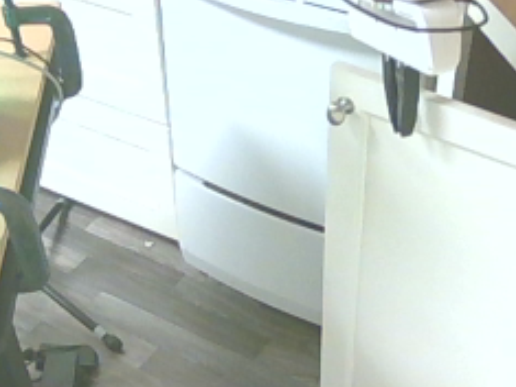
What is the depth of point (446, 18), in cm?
89.9
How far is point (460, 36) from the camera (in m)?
0.910
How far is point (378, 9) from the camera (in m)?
0.996
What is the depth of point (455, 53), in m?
0.913
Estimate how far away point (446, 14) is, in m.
0.898
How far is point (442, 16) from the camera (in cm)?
89.6
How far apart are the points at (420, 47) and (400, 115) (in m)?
0.117
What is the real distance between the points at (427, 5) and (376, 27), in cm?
12.2
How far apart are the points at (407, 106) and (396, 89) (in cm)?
2.5
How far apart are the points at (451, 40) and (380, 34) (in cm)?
11.7
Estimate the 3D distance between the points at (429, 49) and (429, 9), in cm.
4.1
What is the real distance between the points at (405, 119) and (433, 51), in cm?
13.9
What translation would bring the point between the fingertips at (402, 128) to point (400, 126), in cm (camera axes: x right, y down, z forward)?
-0.4, -0.2, -1.3
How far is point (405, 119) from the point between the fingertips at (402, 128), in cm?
1.8
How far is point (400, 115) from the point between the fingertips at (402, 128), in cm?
2.7
